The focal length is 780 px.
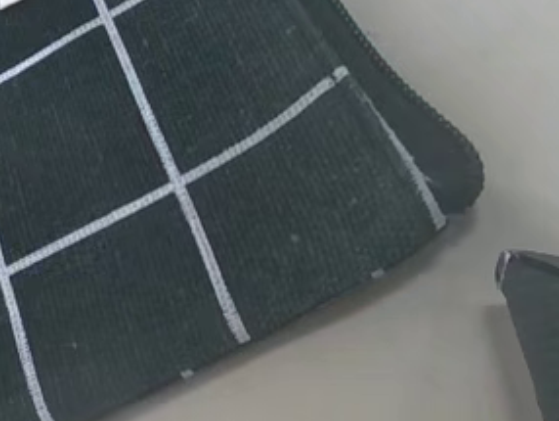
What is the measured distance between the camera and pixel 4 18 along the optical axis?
0.15 meters

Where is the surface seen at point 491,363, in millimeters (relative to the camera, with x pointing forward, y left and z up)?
(111, -29, -21)

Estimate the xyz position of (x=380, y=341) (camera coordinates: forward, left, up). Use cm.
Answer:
(11.6, -1.4, -1.9)

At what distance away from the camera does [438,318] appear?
0.378 ft

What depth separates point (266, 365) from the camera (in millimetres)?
120

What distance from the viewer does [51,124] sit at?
0.445ft

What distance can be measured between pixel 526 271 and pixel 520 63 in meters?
0.04

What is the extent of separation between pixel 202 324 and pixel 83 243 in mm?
26

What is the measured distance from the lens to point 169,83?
0.428 feet

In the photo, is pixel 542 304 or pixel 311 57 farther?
pixel 311 57

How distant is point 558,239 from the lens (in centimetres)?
11.5

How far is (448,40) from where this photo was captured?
135 millimetres

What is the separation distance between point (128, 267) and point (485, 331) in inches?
2.08

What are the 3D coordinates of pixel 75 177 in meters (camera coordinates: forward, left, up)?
(0.129, 0.034, 0.006)

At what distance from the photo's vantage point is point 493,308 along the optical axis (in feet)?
0.37

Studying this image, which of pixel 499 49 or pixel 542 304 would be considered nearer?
pixel 542 304

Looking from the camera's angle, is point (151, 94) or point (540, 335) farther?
point (151, 94)

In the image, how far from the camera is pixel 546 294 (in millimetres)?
95
